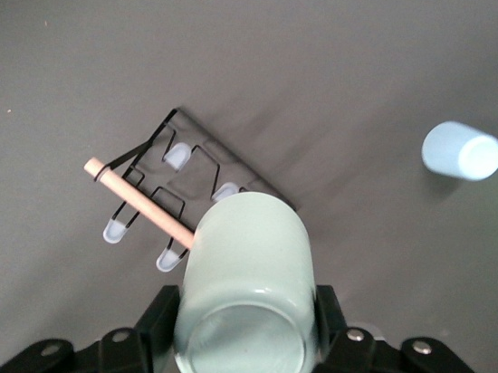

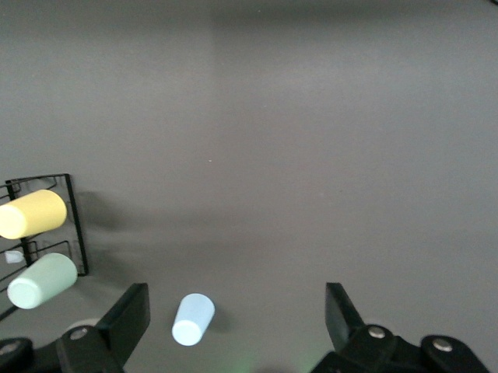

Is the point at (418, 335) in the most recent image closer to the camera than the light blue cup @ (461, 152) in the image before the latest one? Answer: nope
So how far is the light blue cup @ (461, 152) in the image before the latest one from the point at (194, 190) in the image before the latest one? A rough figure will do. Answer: 14 inches
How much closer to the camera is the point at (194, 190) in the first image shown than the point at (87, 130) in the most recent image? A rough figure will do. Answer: 3 inches
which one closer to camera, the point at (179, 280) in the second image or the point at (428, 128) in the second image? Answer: the point at (428, 128) in the second image
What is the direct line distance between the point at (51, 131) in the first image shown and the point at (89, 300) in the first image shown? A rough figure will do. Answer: 10 inches
